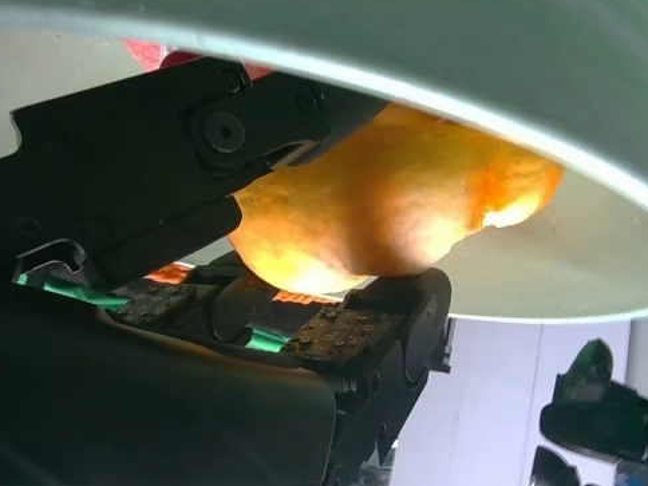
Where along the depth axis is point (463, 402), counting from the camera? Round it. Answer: 8 feet.
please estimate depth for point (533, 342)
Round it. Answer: 8 feet.
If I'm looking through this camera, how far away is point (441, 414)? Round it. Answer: 8 feet.
